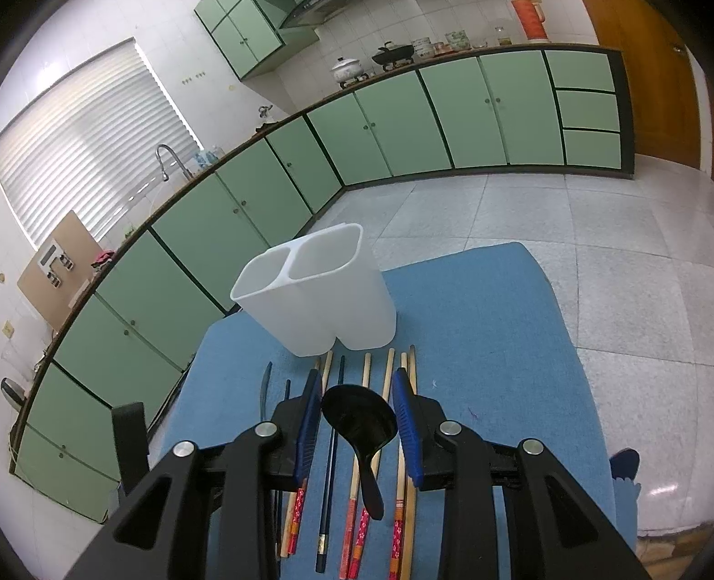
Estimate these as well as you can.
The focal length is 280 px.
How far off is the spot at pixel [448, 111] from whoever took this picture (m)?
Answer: Approximately 1.30 m.
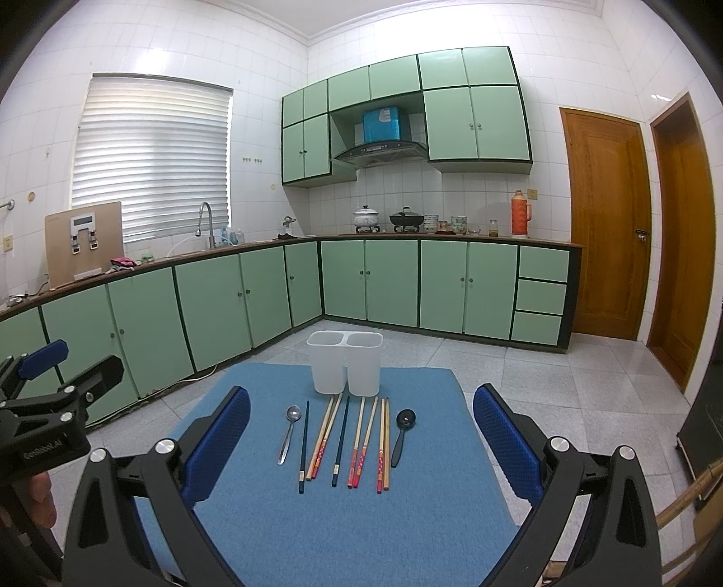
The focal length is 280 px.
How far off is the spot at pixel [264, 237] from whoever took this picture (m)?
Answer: Approximately 2.49 m.
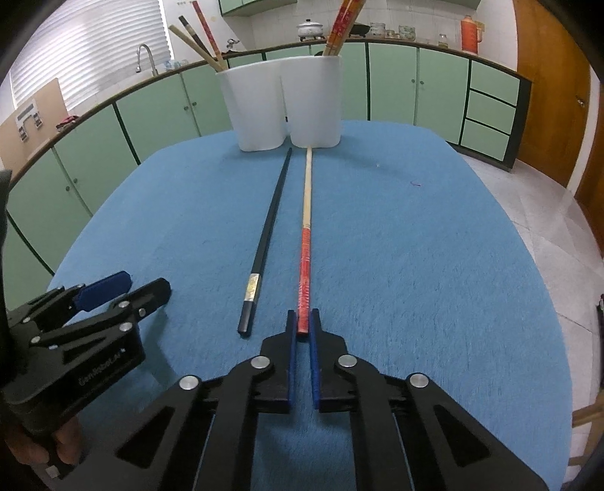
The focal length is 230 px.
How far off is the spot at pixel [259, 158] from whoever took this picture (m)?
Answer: Approximately 0.27 m.
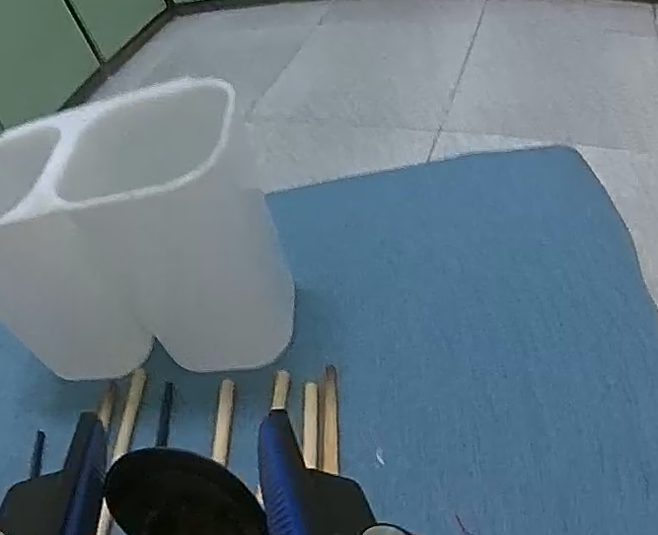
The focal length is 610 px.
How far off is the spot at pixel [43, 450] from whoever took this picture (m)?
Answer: Approximately 0.28 m.
